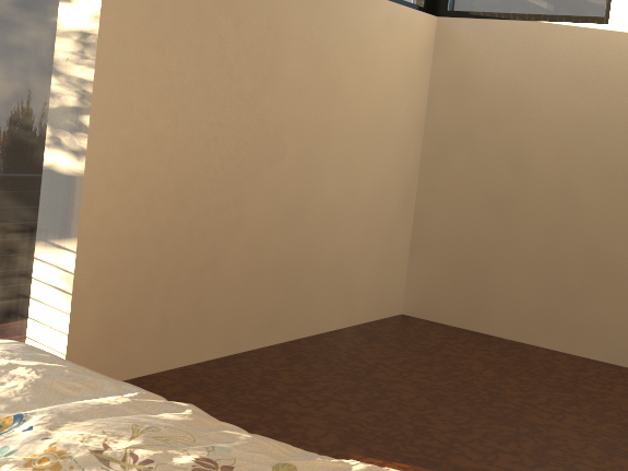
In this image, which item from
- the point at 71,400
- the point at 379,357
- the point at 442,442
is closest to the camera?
the point at 71,400

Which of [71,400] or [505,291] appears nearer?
[71,400]

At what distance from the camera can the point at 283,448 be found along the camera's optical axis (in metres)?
1.99

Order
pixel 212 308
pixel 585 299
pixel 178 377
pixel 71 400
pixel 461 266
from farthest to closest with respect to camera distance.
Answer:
pixel 461 266
pixel 585 299
pixel 212 308
pixel 178 377
pixel 71 400

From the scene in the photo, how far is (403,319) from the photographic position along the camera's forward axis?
631cm

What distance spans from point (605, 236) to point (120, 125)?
309 centimetres

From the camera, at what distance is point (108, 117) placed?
3.94 metres

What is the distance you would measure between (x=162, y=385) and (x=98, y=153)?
3.53 feet

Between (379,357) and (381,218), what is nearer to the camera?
(379,357)

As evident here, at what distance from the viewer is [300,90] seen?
5.06 meters

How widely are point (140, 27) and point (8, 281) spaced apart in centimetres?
117

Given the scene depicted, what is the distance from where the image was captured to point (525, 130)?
19.5ft

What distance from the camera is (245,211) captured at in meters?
4.83

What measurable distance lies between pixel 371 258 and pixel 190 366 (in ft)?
5.70

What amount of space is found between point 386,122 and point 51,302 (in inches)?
105

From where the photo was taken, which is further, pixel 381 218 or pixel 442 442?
pixel 381 218

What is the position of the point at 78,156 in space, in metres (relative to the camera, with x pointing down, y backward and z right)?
(-0.32, -3.88, -0.95)

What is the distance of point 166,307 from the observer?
4.45 m

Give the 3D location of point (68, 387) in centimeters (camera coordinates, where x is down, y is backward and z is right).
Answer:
(34, -218, -55)

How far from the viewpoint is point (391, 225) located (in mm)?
6164

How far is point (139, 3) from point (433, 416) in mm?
2182

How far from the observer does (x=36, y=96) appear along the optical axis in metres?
3.65

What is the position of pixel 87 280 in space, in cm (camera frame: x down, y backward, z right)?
(18, -400, -93)
